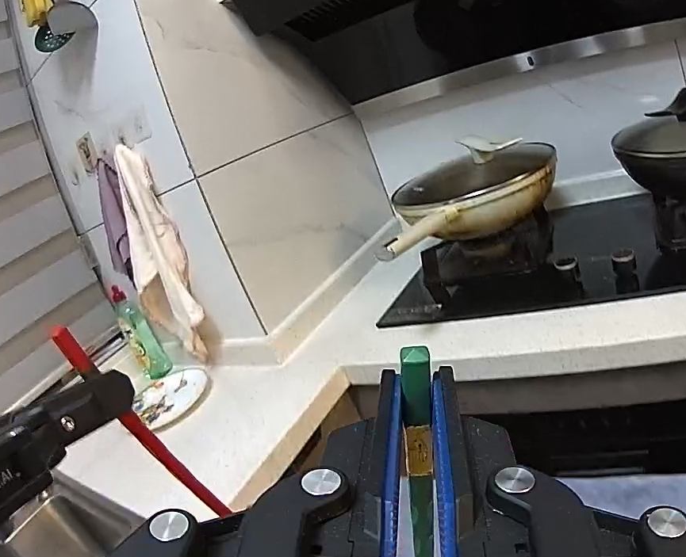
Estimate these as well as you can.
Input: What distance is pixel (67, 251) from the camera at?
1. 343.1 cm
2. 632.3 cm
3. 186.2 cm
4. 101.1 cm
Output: 4.
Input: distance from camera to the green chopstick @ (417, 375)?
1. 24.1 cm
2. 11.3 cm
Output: 2.
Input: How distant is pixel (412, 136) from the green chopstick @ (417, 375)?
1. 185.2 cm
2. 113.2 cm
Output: 2.
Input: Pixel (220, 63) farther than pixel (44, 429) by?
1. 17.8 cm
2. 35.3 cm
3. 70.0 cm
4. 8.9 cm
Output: 3.
